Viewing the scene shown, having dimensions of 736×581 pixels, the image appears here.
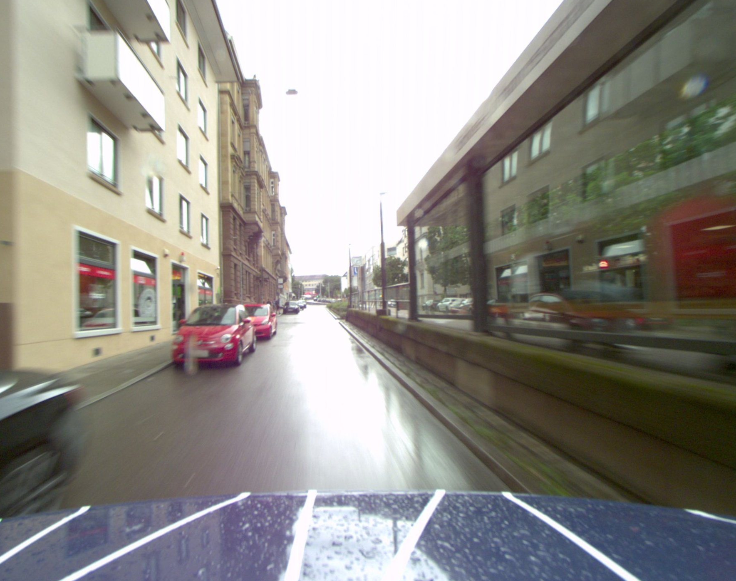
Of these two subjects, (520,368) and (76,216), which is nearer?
(520,368)

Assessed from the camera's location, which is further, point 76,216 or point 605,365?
point 76,216

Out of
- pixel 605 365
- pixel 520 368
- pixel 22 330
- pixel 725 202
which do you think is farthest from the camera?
pixel 22 330

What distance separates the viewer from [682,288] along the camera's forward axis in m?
2.65

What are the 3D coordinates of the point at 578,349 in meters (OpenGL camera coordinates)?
(1.86, -0.54, -3.75)

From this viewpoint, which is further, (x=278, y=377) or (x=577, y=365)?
(x=278, y=377)

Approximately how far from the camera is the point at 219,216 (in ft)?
79.7

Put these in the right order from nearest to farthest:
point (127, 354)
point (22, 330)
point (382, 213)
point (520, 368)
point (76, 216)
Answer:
point (520, 368) → point (22, 330) → point (76, 216) → point (127, 354) → point (382, 213)

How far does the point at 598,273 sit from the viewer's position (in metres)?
3.77

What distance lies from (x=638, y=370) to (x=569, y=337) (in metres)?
0.98

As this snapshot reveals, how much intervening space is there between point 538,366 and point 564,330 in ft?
1.56

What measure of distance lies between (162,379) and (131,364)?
1888 millimetres

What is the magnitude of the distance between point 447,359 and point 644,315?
133 inches

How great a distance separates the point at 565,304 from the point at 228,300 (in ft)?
75.6

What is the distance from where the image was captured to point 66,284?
24.7 feet

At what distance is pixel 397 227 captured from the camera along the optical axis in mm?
9402

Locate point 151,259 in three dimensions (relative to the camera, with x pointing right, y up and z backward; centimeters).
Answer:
(-745, 107, -1196)

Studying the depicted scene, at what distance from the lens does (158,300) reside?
489 inches

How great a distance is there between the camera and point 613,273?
3535 mm

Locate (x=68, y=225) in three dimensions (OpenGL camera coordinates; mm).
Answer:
(-6793, 1474, -7658)

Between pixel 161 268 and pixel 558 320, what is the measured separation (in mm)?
12852

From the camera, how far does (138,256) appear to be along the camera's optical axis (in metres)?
11.1

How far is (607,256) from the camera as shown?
142 inches
